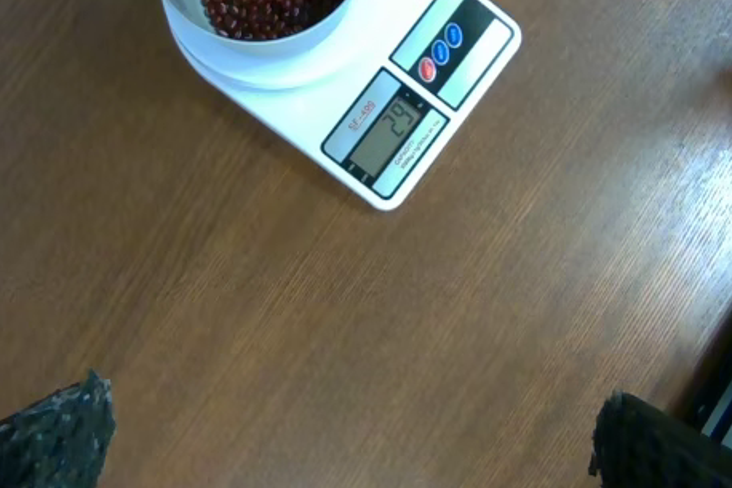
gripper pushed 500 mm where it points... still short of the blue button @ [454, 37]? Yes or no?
No
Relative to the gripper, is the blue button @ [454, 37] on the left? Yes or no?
No
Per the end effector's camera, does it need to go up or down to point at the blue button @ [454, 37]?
Move up in the image.
